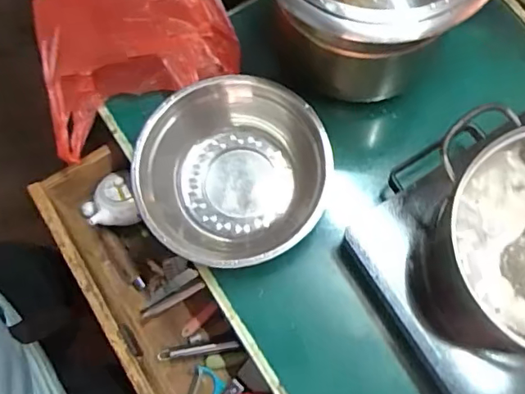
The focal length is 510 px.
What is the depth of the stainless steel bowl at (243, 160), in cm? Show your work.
Endpoints: (130, 171), (333, 171)
Physical size ≈ 25.0 cm
Size in pixels = 333 − 130 = 203 px
Distance from the camera = focal length × physical size ÷ size in pixels = 510 × 25.0 ÷ 203 = 62.8 cm
